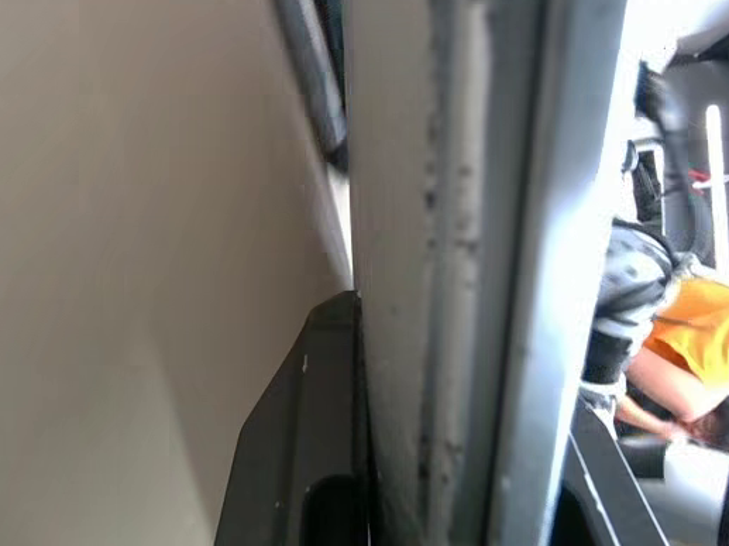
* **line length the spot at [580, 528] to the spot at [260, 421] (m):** 0.038
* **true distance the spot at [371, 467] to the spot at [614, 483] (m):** 0.028
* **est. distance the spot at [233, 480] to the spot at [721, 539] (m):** 0.389
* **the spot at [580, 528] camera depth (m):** 0.062
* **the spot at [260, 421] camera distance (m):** 0.066
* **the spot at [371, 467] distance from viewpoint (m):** 0.065
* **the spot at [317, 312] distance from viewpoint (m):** 0.079
